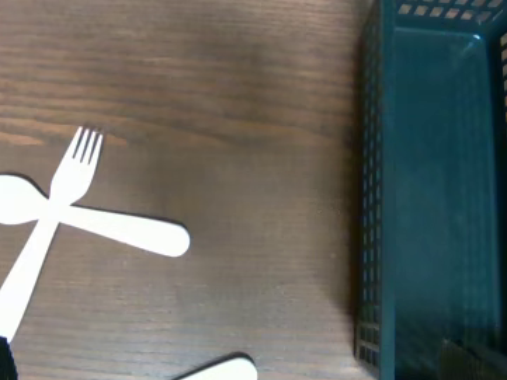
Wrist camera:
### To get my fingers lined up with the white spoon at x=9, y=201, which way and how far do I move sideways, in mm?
left 150mm

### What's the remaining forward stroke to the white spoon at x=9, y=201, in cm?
around 22.0cm

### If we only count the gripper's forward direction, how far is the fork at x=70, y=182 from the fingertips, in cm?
around 23.1cm

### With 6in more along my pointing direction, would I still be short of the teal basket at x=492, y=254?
yep

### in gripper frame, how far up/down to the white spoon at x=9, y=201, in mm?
down 71mm

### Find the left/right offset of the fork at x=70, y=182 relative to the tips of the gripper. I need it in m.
left 0.107m

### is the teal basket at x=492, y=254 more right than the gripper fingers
yep

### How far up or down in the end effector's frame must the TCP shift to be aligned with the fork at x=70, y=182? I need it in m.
down 0.061m

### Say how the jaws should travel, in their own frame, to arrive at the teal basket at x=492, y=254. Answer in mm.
right 197mm, down 106mm, forward 206mm

